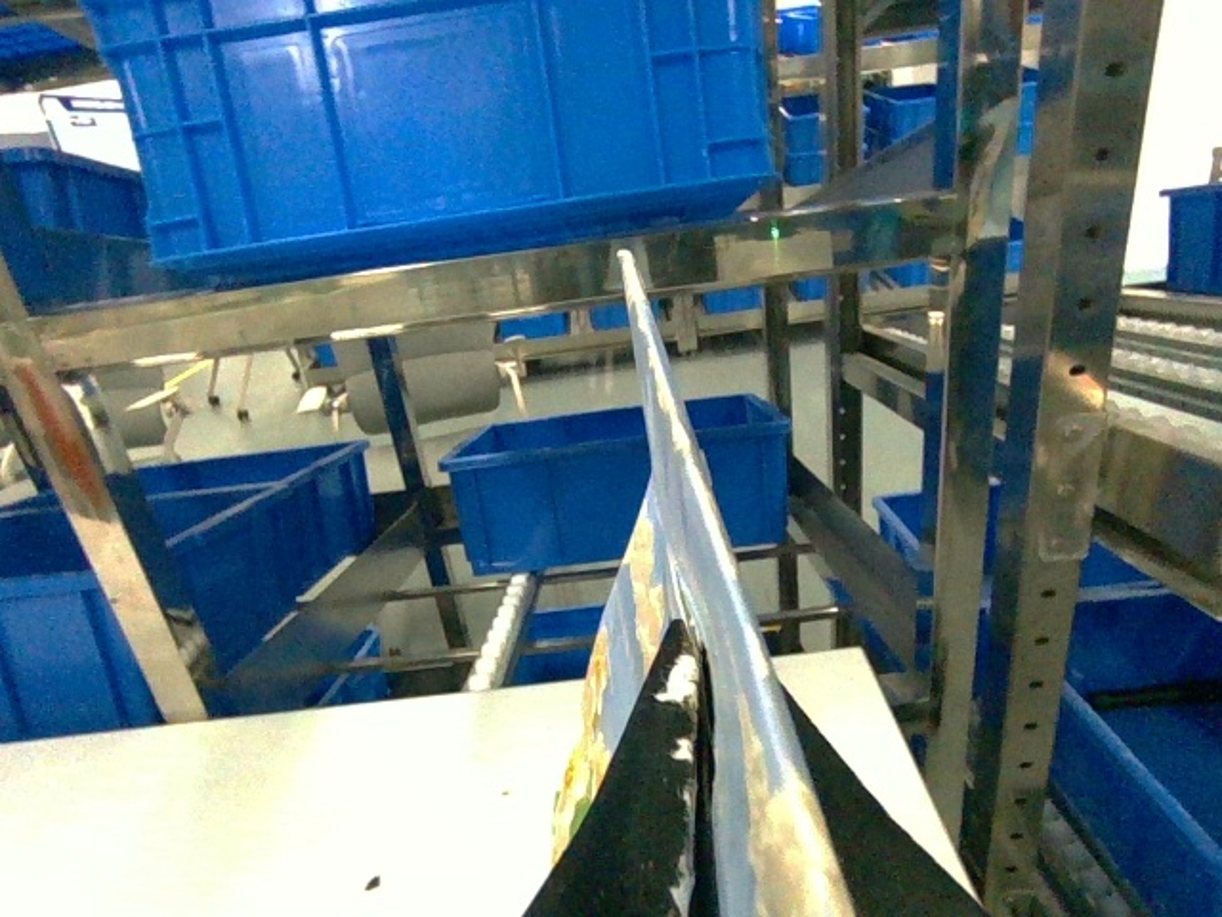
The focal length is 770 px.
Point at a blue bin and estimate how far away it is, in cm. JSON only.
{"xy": [316, 138], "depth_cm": 47.5}
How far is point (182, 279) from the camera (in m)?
0.663
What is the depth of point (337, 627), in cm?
97.7
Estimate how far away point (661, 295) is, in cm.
50.0
